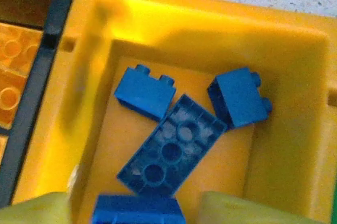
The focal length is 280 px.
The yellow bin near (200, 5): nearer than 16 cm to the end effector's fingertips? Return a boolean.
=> True
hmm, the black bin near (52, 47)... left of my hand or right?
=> left
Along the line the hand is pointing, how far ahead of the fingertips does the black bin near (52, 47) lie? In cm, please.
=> 5.6
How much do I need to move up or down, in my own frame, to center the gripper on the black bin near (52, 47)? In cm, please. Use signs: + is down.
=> -3.7
